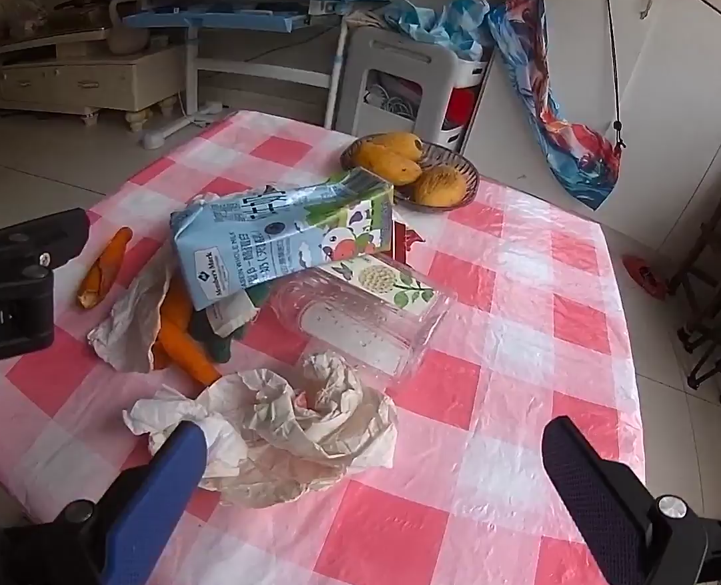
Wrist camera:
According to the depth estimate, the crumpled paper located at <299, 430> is 17.4 centimeters from the camera.
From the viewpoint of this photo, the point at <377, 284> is 23.0 centimeters away.
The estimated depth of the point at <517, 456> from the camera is 22.0 centimeters.
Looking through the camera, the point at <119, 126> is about 136.6 centimeters away.
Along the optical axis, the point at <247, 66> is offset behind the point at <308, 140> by 80.4 centimeters.
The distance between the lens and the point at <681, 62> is 78.3 centimeters.
